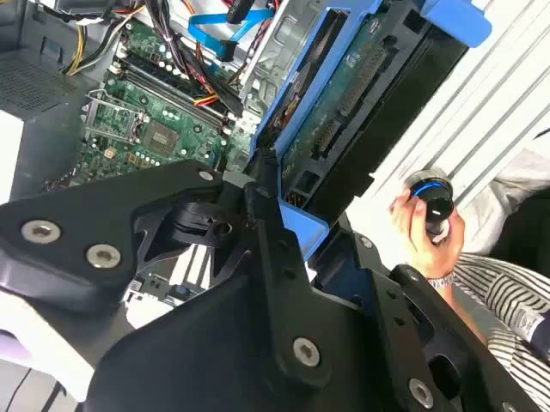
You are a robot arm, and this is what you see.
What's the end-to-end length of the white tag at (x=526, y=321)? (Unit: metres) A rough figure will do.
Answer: 0.06 m
